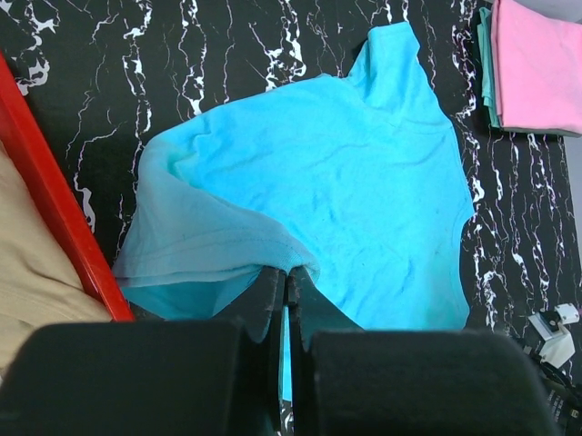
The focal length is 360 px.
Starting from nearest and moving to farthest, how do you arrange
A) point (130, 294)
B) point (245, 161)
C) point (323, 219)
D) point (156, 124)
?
point (130, 294) < point (156, 124) < point (245, 161) < point (323, 219)

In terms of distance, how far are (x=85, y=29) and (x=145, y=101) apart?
3.57 inches

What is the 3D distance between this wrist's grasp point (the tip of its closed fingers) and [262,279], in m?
0.034

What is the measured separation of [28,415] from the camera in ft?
0.098

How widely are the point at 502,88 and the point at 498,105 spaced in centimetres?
2.7

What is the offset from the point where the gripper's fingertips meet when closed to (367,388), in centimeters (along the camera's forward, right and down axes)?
(-11.4, 1.0, -0.2)

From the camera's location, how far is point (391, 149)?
0.503 metres

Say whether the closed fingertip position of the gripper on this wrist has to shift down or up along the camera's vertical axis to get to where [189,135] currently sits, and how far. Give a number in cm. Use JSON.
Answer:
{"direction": "up", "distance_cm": 11.2}

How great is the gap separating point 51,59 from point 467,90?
1.930 feet

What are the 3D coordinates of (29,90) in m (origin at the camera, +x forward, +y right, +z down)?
(0.335, -0.251, -0.125)

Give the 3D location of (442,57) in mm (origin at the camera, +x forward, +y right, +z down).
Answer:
(574, 245, -268)

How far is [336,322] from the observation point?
84mm

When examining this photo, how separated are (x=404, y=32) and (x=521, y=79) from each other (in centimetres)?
22.8

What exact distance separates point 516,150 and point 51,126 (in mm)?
692

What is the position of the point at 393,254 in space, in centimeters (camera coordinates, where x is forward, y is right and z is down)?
(48.3, 13.8, 4.5)

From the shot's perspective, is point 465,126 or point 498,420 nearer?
point 498,420

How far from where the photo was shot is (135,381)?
3.1cm

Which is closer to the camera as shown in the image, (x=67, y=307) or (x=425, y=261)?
(x=67, y=307)

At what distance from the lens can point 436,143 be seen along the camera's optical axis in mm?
539

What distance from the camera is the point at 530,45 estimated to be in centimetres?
60.3

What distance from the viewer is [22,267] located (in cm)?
29.2

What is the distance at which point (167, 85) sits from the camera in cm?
38.9

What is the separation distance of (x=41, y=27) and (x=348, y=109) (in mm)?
352

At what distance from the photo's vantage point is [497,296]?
1.837 feet

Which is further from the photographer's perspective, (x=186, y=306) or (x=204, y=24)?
(x=204, y=24)

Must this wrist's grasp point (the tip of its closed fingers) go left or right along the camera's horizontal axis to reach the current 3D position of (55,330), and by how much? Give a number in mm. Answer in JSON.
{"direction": "left", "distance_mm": 22}

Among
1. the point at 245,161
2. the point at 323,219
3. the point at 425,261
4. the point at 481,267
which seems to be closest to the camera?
the point at 245,161
